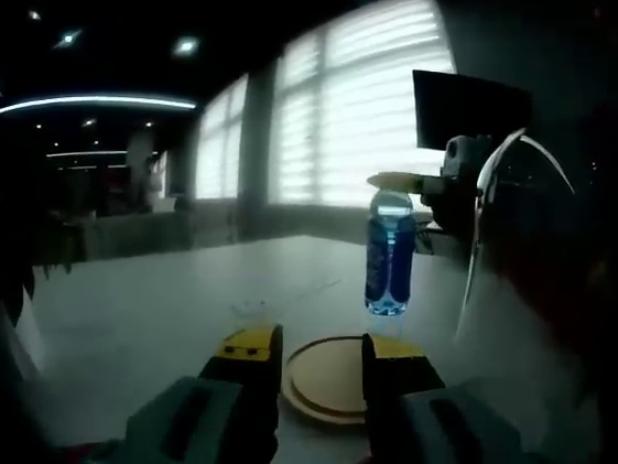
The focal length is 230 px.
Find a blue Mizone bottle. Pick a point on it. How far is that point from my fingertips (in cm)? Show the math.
Where the fingertips would meet: pixel (329, 322), depth ≈ 12.4 cm
Blue Mizone bottle: pixel (391, 222), depth ≈ 29.6 cm
Ahead = object depth - fingertip depth = 29.6 - 12.4 = 17.2 cm
Right of the fingertips ≈ 7.7 cm
Down from the fingertips ≈ -6.4 cm
Distance = sqrt(ahead^2 + right^2 + down^2) = sqrt(17.2^2 + 7.7^2 + (-6.4)^2) = 19.9 cm
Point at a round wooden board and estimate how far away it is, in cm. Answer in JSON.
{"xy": [323, 371], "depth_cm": 24.3}
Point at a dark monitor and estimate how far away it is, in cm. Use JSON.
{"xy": [455, 106], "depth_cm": 79.8}
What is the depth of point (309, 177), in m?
1.911
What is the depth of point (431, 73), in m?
0.787
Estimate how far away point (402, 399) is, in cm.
6.1
